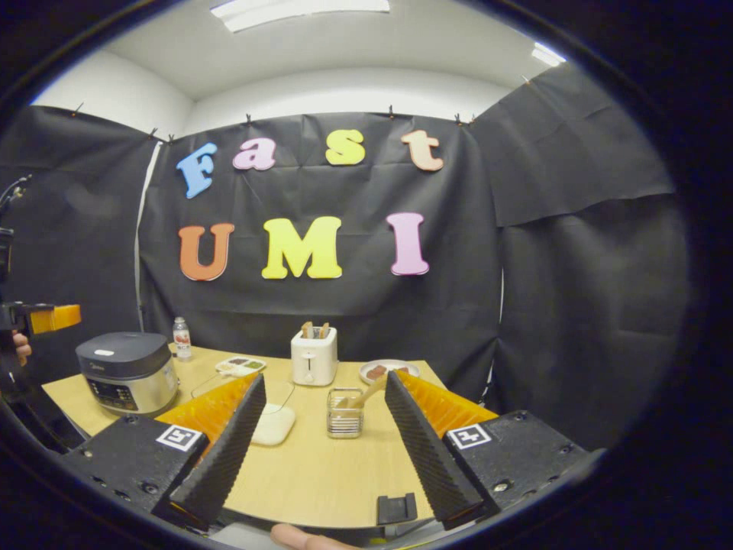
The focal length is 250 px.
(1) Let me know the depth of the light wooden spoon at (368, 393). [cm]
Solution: Close to 41.8 centimeters.
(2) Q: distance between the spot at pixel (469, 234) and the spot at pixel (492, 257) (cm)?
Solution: It comes to 16.4 centimeters.
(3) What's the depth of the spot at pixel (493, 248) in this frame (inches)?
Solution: That's 41.4 inches.
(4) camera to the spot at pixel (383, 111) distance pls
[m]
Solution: About 1.169 meters.
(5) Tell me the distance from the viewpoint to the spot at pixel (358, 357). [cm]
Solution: Approximately 101.1 centimeters.
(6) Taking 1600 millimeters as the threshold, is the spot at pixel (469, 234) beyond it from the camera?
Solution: no
